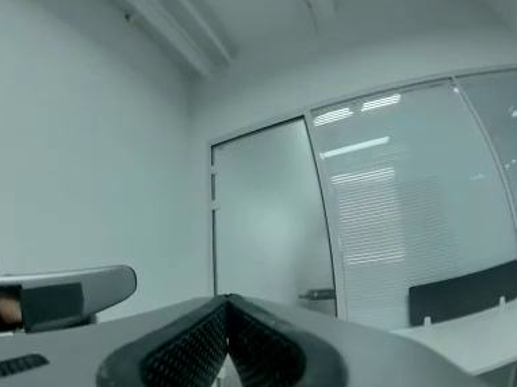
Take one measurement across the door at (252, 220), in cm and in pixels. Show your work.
Actual size ≈ 88.3 cm
Opposite edges: (212, 224), (324, 214)
Size in pixels = √((324 − 212)² + (224 − 214)²) = 112 px
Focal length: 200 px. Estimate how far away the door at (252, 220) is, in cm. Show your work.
Distance from the camera = focal length × actual size / size in pixels = 200 × 88.3 / 112 = 157.7 cm
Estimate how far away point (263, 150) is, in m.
1.64
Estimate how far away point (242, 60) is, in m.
2.03
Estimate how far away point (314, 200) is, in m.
1.38
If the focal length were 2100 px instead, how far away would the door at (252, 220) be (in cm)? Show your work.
Distance from the camera = focal length × actual size / size in pixels = 2100 × 88.3 / 112 = 1655.6 cm
